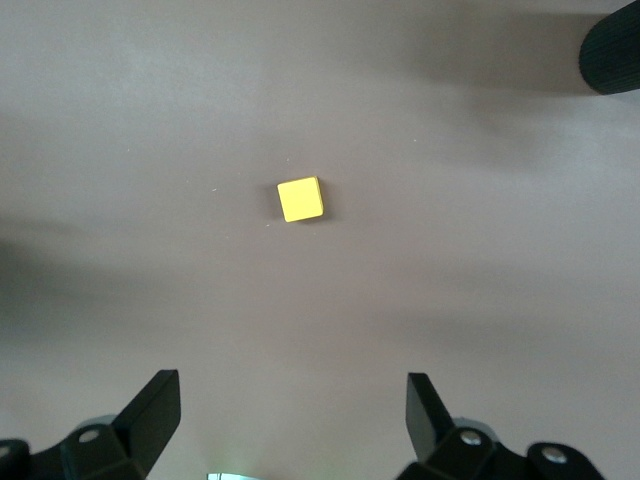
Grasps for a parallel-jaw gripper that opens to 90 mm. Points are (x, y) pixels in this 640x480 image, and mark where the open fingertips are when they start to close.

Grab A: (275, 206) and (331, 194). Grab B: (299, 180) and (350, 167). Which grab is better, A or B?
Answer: A

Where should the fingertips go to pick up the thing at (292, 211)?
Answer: [[277, 203], [328, 191]]

